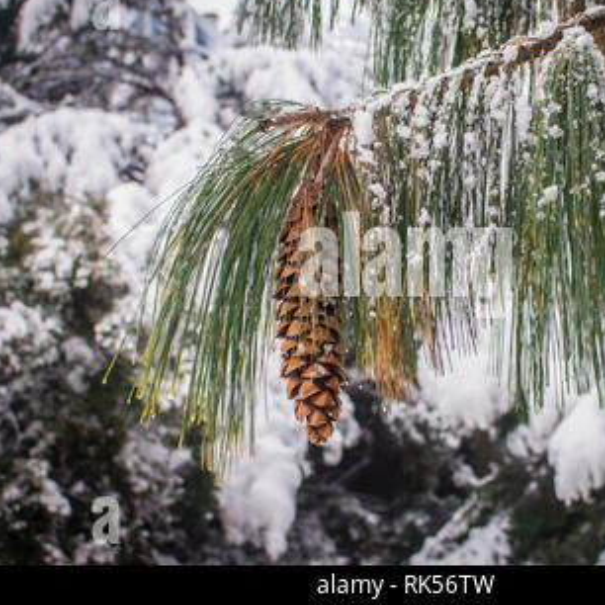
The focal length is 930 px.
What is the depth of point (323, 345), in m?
0.56
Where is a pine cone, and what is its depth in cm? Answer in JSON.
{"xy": [307, 329], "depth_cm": 56.2}
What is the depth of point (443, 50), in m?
0.83
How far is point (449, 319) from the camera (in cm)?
62.4
